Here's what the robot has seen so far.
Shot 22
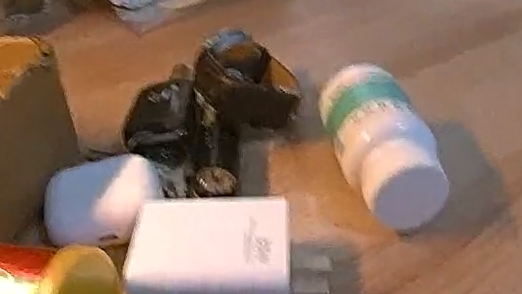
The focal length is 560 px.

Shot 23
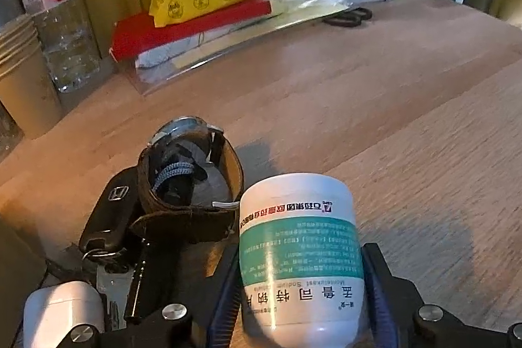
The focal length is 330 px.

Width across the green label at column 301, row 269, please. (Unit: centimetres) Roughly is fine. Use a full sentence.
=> To grasp the green label at column 301, row 269, the gripper must open about 2 cm.
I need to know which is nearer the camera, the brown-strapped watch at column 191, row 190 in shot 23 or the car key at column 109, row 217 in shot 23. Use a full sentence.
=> Of the brown-strapped watch at column 191, row 190 in shot 23 and the car key at column 109, row 217 in shot 23, the one in front from the camera's view is the car key.
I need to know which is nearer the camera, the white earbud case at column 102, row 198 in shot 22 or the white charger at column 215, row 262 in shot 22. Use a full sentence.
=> Comparing the white earbud case at column 102, row 198 in shot 22 with the white charger at column 215, row 262 in shot 22, the nearer to the camera is the white charger.
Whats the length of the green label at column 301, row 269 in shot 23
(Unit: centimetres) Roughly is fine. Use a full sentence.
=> A ruler laid along the green label at column 301, row 269 in shot 23 would read about 4 cm.
